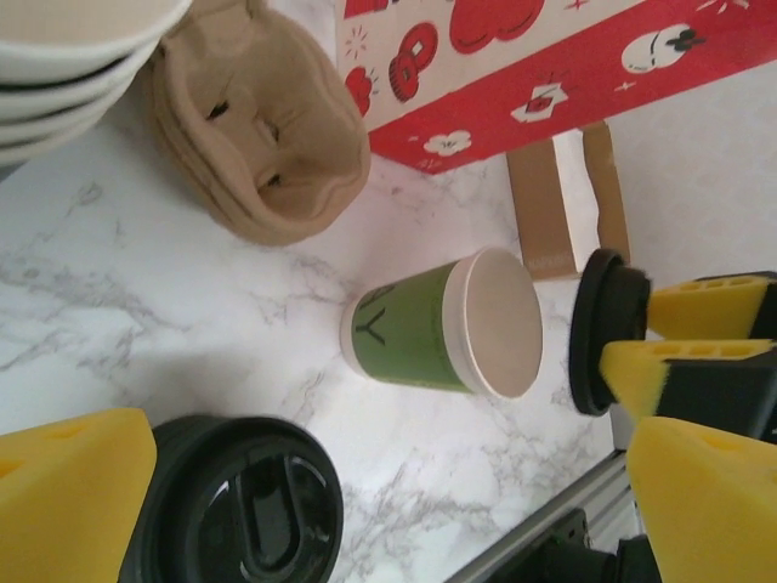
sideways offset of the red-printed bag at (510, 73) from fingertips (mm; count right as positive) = 66
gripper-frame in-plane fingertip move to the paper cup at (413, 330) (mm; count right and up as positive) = (11, -80)
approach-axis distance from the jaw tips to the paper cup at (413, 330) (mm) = 154
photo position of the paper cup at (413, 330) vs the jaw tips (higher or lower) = higher
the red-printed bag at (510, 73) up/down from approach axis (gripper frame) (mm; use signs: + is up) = 47
